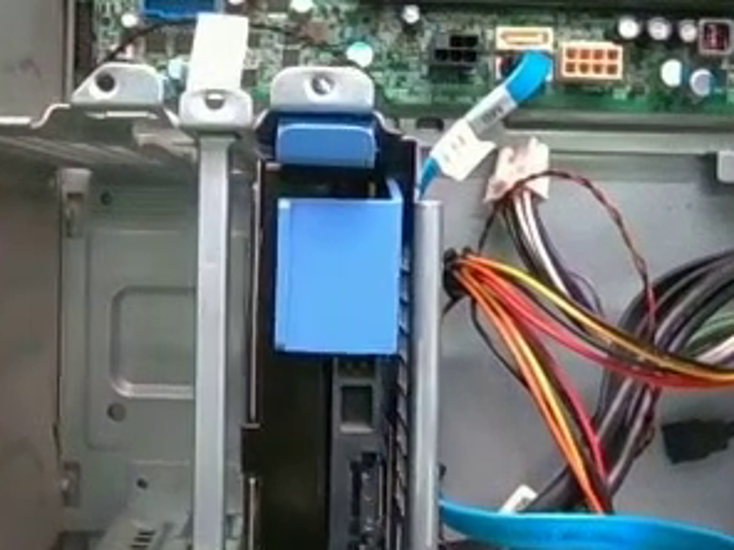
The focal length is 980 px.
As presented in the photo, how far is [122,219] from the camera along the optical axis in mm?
321

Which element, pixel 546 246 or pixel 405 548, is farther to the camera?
pixel 546 246

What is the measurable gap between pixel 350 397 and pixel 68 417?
17.6cm

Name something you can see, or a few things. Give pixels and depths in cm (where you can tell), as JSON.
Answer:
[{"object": "blue ribbon cable", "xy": [626, 533]}, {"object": "disk", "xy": [336, 365], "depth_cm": 17.4}]

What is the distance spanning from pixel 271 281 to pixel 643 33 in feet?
0.621

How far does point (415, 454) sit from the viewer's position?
0.181 m

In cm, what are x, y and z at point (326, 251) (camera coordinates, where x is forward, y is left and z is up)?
(16.8, 0.7, 0.4)

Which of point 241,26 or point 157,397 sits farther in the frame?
point 157,397

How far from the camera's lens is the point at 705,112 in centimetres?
31.9

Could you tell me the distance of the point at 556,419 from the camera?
0.259 metres

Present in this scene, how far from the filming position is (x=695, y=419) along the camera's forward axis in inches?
13.14

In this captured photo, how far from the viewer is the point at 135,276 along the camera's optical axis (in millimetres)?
323

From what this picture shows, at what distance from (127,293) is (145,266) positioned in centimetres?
1.1

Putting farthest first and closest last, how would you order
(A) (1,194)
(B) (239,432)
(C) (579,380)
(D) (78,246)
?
(D) (78,246) → (C) (579,380) → (A) (1,194) → (B) (239,432)

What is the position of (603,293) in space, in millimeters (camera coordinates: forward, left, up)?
(326, -78, -6)

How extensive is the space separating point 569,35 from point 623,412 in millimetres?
119

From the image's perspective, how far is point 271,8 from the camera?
0.304 metres

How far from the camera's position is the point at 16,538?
0.259m
